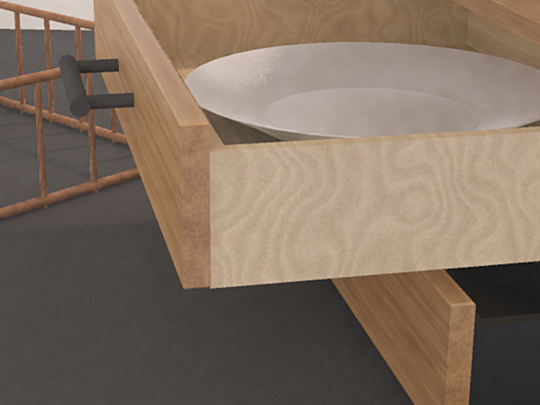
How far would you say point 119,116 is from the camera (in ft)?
2.508

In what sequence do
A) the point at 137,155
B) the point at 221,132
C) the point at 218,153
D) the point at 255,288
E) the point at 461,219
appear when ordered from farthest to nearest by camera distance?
the point at 255,288, the point at 221,132, the point at 137,155, the point at 461,219, the point at 218,153

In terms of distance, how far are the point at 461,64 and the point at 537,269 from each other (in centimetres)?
16.8

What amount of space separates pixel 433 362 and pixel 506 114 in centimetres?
21.7

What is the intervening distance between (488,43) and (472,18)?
1.45 inches

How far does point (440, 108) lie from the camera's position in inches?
30.67

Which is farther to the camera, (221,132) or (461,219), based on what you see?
(221,132)

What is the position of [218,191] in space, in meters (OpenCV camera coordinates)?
(-0.022, -0.005, 0.517)

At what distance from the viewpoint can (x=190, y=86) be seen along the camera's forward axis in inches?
29.52

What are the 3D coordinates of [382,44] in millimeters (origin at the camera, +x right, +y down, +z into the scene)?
(79, -111, 862)

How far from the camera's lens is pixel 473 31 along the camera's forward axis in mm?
956

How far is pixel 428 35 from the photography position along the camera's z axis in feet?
3.159

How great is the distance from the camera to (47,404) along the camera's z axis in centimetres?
65.2

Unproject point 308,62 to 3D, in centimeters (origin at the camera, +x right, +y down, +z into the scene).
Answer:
(2.6, -9.7, 84.4)

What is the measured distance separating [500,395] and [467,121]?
0.219m

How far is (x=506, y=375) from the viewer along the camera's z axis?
22.84 inches

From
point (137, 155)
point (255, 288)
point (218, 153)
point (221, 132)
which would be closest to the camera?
point (218, 153)

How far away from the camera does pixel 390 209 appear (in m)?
0.537

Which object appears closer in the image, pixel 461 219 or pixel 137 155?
pixel 461 219

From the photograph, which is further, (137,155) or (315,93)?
(315,93)

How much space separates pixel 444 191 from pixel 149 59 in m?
0.165

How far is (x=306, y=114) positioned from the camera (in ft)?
2.507

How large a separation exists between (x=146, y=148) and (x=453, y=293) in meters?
0.174
